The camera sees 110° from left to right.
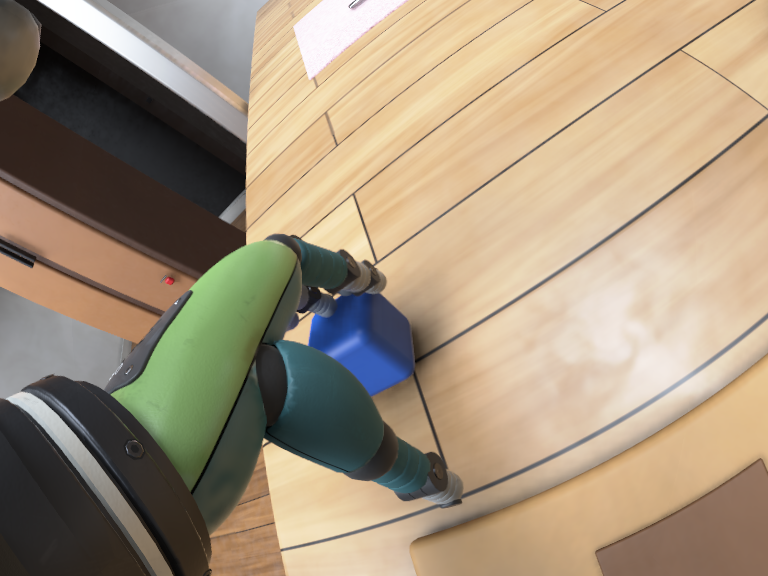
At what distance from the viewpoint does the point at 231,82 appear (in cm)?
195.2

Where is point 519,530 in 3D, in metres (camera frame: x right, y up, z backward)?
(0.065, -0.116, -0.158)

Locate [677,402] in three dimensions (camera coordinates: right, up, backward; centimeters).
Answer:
(13.9, -5.4, -14.8)

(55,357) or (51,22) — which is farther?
(55,357)

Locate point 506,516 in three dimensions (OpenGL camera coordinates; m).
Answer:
(0.060, -0.111, -0.166)

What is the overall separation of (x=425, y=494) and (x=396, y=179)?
25.9 centimetres

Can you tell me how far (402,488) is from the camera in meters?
0.131

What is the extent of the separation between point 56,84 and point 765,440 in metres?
2.877

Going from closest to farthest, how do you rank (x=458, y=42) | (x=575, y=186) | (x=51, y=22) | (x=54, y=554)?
(x=54, y=554), (x=575, y=186), (x=458, y=42), (x=51, y=22)

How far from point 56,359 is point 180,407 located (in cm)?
374.1

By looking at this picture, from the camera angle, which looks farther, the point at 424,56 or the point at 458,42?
the point at 424,56

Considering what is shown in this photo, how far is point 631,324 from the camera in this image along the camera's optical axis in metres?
0.177

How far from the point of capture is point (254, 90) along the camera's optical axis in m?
0.727

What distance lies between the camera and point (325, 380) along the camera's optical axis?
0.329ft

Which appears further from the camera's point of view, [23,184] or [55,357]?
[55,357]

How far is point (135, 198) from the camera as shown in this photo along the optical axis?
4.483 ft

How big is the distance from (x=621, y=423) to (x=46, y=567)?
0.209m

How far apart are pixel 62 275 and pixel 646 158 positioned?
5.850 feet

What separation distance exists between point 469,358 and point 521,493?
0.276 ft

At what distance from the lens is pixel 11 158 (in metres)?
0.891

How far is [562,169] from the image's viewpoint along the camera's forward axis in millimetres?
235

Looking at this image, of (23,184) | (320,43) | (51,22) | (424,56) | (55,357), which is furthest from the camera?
(55,357)

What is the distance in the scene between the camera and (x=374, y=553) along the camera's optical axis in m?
0.210
